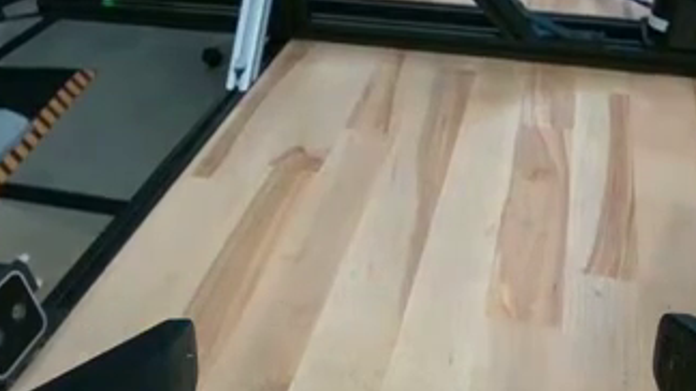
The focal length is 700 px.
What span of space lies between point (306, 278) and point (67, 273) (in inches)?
5.91

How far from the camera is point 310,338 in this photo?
0.384 metres

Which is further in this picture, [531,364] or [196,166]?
[196,166]

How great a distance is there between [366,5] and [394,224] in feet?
1.077

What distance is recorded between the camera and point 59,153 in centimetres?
217.5

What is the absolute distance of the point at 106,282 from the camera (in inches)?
16.82

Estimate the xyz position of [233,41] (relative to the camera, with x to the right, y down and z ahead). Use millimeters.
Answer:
(-104, -139, 654)

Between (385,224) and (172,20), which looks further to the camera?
(172,20)

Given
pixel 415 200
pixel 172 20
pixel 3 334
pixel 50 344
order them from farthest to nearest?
pixel 172 20 > pixel 415 200 > pixel 50 344 > pixel 3 334

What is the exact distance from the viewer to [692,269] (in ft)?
1.360

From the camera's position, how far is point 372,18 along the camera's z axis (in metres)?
0.698

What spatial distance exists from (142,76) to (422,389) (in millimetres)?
2429

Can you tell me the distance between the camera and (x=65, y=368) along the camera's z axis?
37.4cm

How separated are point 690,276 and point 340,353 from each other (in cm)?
21.6

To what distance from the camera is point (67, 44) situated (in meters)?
2.842

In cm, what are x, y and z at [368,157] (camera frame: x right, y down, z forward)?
(1.6, -2.7, 52.7)

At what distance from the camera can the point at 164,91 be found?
2492mm

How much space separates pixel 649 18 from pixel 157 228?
0.466 metres

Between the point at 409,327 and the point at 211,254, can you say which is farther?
the point at 211,254

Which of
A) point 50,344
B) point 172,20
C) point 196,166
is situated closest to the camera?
point 50,344

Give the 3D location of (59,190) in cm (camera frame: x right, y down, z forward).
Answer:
(-81.2, -1.3, 201.4)

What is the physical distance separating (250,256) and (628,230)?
0.798 feet

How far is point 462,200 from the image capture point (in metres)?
0.480
